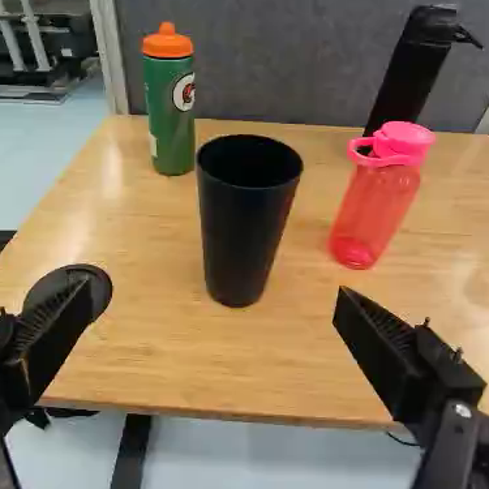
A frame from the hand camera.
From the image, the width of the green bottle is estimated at 0.073 m.
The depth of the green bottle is 0.477 m.
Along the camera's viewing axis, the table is 0.303 m out.
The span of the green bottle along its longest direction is 0.218 m.
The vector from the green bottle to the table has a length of 0.319 m.
